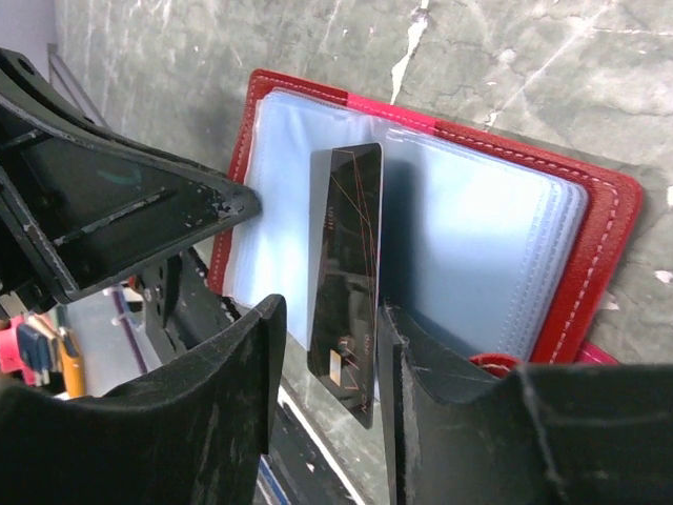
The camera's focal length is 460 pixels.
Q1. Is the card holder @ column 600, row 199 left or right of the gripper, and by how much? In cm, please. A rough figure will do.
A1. That's 6 centimeters right.

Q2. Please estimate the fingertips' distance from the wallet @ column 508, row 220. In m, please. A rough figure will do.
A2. Around 0.06 meters, I'd say.

